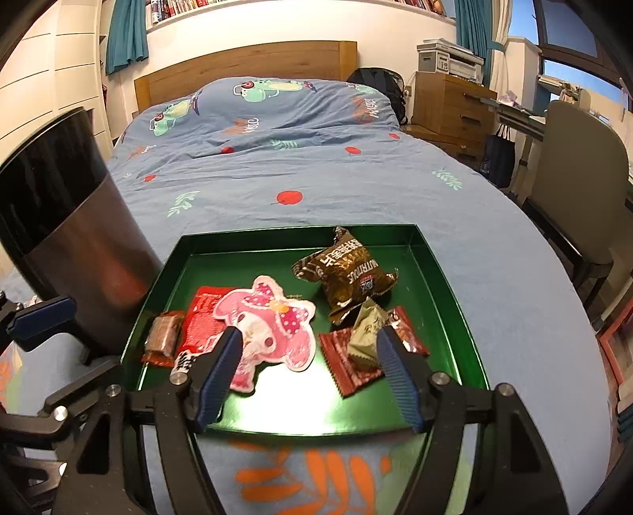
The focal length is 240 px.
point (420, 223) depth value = 32.2 cm
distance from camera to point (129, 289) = 18.9 cm
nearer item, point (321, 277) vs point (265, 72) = point (321, 277)
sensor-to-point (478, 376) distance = 14.1 cm
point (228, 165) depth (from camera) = 52.6 cm
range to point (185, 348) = 18.9 cm
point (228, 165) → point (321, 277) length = 44.1 cm
